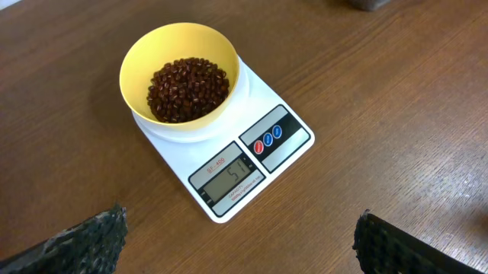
Which object is smaller, the pale yellow bowl at [181, 40] or the grey display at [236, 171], in terms of real physical size?
Answer:
grey display
What 3D move in camera directions (left/right, up/down, forward/back) takes the pale yellow bowl at [181, 40] to the position of the grey display at [236, 171]? Use centimetres. Count right and up and forward as positive.
Answer:
(6.3, -14.8, -0.5)
Considering only the image's vertical axis, to reach the white scale at [227, 157], which way does the pale yellow bowl at [181, 40] need to move?
Answer:
down
